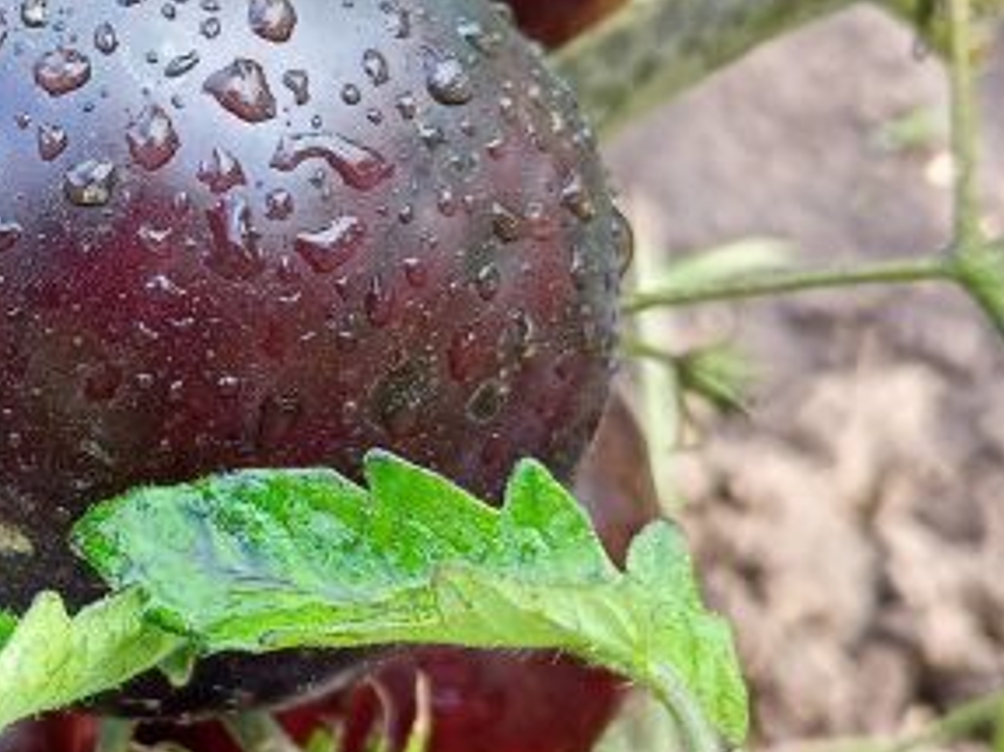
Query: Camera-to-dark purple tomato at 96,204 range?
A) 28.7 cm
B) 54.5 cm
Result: A)
